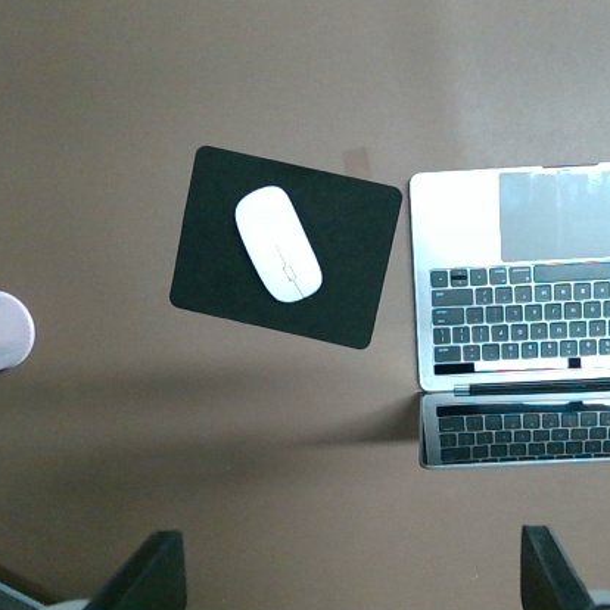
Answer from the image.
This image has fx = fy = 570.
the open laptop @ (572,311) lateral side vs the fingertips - right
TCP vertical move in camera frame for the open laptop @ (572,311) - up
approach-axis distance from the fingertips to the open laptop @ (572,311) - 390 millimeters
